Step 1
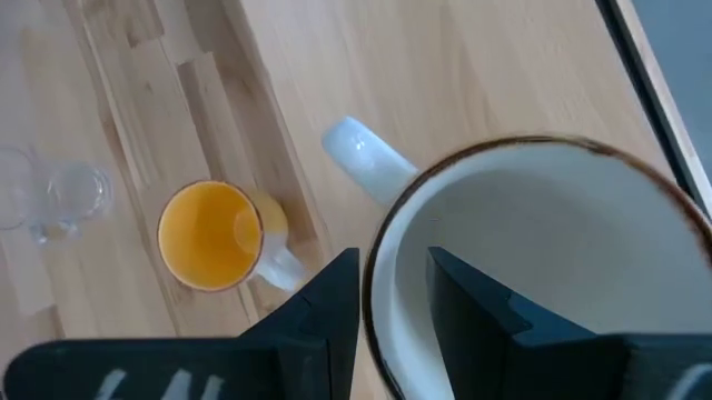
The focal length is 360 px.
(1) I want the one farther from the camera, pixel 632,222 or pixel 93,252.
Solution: pixel 93,252
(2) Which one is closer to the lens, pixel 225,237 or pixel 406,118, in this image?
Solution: pixel 406,118
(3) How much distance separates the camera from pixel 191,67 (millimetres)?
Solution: ~390 mm
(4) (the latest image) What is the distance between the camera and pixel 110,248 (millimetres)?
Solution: ~394 mm
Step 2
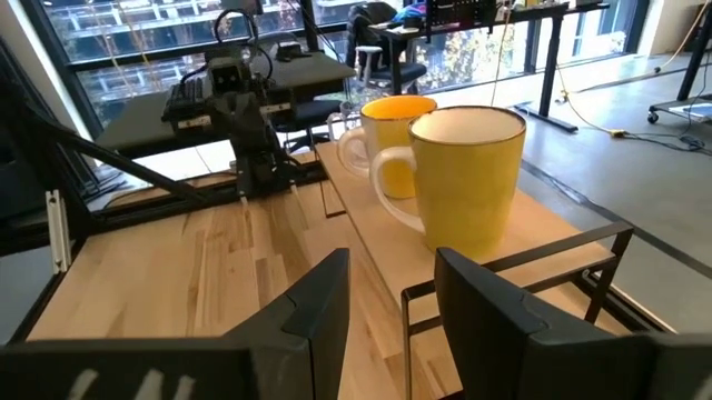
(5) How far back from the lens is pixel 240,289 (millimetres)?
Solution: ~537 mm
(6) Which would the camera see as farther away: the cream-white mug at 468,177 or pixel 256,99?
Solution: pixel 256,99
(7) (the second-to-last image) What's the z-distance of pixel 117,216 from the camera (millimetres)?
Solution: ~394 mm
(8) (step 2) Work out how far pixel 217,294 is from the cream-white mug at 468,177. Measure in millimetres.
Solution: ~422 mm
